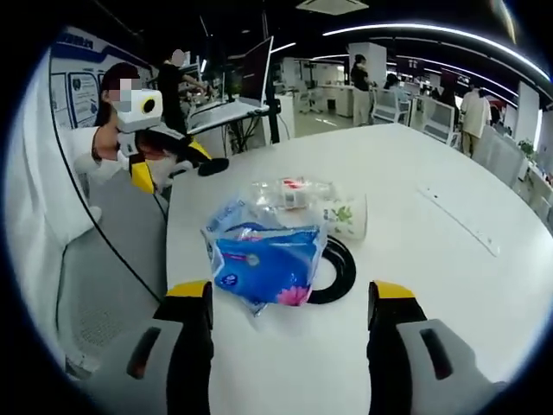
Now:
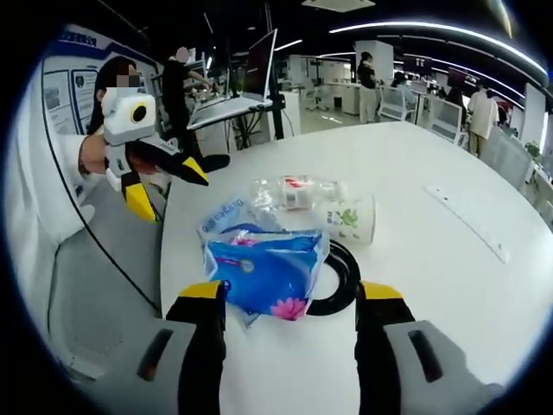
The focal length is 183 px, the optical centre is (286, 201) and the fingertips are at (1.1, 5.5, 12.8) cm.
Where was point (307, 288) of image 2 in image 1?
[309, 276]
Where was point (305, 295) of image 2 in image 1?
[307, 282]
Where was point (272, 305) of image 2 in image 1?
[278, 294]
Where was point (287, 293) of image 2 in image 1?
[290, 282]
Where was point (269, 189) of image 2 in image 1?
[268, 191]
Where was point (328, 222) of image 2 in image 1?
[325, 219]
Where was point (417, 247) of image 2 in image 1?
[408, 242]
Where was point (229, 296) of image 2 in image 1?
[236, 289]
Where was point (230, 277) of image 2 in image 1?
[236, 271]
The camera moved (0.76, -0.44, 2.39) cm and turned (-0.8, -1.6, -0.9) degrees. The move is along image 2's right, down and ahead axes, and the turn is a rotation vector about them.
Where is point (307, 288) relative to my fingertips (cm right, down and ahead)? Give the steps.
Same point in image 1: (309, 276)
Lens distortion: too large to triangulate
Depth ~ 15.4 cm
Right of the camera ~ 1.9 cm
Down from the camera ~ 8.1 cm
Offset = (right, down, depth) - fingertips = (1.9, 8.1, 15.4) - (1.1, 5.5, 12.8) = (0.8, 2.6, 2.6) cm
Between the fingers? no
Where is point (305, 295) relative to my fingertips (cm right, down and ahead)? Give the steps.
Same point in image 1: (307, 282)
Lens distortion: too large to triangulate
Depth ~ 15.3 cm
Right of the camera ~ 1.7 cm
Down from the camera ~ 8.8 cm
Offset = (right, down, depth) - fingertips = (1.7, 8.8, 15.3) - (1.1, 5.5, 12.8) = (0.6, 3.3, 2.5) cm
Between the fingers? no
